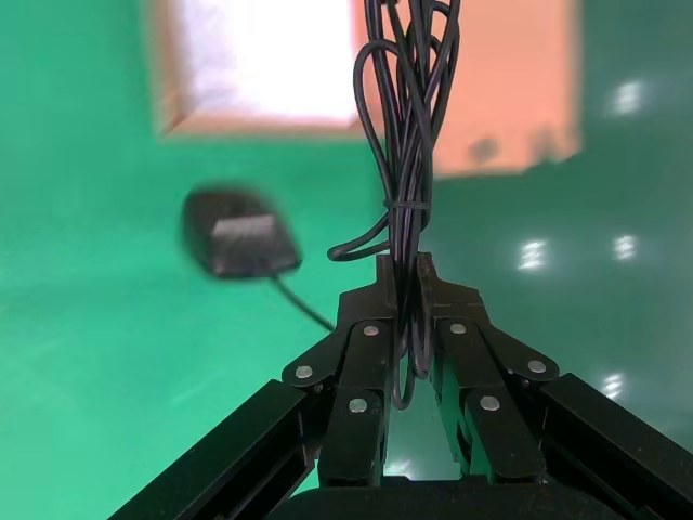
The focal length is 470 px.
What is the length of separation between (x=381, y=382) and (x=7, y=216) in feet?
1.035

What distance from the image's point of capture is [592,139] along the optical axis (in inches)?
19.70

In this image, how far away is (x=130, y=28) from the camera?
341mm

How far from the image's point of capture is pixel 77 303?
13.19 inches

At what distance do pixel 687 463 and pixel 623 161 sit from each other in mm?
544

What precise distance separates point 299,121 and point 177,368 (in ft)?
0.718

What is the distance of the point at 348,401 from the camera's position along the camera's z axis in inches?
3.55

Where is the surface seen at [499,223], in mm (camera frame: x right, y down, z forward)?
(150, -35, 453)

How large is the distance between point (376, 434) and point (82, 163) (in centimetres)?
32.5

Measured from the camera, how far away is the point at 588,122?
0.495 m

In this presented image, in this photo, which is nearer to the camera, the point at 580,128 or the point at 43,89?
the point at 43,89

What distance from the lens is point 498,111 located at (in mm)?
433

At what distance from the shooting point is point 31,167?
317 mm

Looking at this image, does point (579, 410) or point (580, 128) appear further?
point (580, 128)

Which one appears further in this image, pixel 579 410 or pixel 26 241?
pixel 26 241

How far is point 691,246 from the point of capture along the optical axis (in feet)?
1.884

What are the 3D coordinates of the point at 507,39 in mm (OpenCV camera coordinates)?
(149, -204, 428)

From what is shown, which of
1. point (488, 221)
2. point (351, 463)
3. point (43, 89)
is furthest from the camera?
point (488, 221)

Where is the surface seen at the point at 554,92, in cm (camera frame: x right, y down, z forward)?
(21.2, -17.0, 46.8)

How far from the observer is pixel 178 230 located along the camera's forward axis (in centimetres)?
36.6

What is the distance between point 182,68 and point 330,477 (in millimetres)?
346

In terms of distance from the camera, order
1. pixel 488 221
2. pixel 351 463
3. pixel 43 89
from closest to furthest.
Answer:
pixel 351 463 < pixel 43 89 < pixel 488 221

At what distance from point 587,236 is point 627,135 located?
0.132 metres
